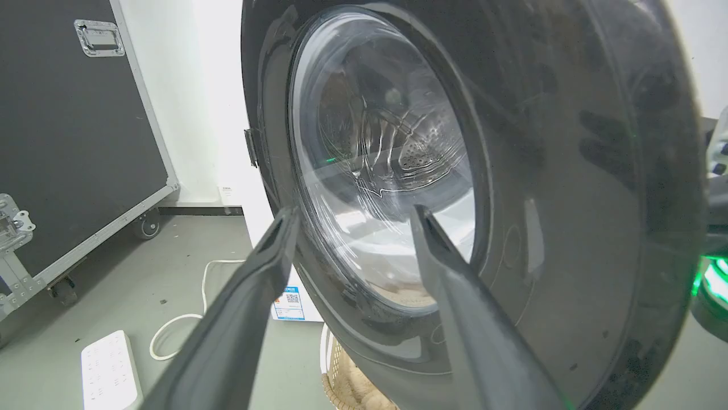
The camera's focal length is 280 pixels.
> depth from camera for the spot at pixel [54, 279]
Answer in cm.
Close to 71.6 cm.
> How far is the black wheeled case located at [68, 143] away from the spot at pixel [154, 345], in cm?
Looks like 62.8 cm.
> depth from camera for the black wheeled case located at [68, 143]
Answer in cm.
Roughly 75.8 cm.
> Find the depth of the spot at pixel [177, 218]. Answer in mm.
The camera is 1251 mm from the spot at pixel [177, 218].
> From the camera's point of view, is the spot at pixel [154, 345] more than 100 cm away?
no
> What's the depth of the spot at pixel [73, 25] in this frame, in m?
Somewhere near 0.747 m.
